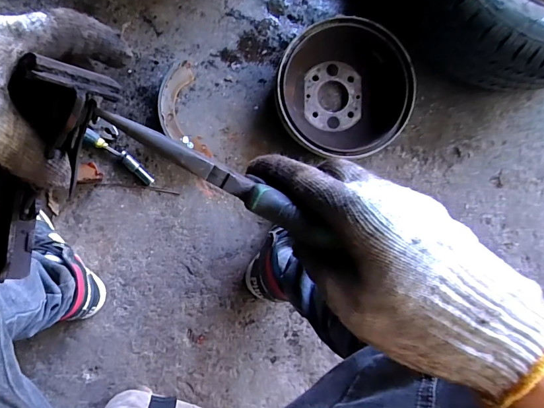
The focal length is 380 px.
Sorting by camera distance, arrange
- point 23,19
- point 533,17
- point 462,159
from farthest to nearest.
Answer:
1. point 462,159
2. point 533,17
3. point 23,19

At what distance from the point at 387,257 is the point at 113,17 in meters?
0.72

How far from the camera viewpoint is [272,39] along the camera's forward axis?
74.3 centimetres

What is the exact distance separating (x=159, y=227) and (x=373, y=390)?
1.581 feet

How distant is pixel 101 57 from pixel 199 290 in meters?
0.55

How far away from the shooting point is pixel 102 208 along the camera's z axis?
0.67 metres

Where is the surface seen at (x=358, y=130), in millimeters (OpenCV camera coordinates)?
(161, -143, 762)

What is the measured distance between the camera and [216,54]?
2.360ft

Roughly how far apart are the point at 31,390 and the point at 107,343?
375 millimetres

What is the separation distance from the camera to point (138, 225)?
2.240 ft

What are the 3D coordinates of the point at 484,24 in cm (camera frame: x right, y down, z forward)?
(33.4, -29.1, 66.6)

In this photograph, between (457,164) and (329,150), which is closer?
(329,150)

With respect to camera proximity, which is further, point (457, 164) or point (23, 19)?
point (457, 164)

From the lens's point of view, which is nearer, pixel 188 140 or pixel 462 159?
pixel 188 140

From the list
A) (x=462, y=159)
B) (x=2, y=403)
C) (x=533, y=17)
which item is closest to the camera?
(x=2, y=403)

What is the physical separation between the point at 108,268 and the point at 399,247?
2.011ft

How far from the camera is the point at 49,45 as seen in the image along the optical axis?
0.19 metres

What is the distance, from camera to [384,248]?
0.19 metres

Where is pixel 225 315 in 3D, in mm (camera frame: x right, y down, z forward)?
(-92, 212, 718)

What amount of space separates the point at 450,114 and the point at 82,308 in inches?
31.05

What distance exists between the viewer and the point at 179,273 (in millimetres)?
700

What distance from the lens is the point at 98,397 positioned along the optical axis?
0.66m

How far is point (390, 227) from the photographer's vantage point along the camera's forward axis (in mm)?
186
